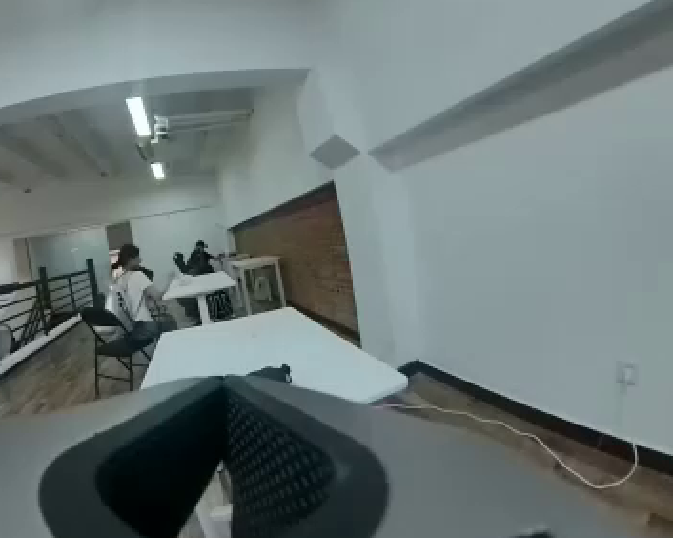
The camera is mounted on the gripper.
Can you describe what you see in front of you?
I see a room with white walls and a brick section, where people sit at white tables near a black railing, with a white cord running along the floor on the right.

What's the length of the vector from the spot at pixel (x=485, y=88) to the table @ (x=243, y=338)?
Just about 1.30 metres.

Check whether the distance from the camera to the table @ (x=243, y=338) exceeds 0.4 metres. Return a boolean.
true

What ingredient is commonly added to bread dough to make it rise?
Yeast

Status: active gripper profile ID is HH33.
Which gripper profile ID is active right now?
HH33

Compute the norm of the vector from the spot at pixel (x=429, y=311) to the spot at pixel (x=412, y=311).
~0.12 metres

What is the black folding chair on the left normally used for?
Sitting on

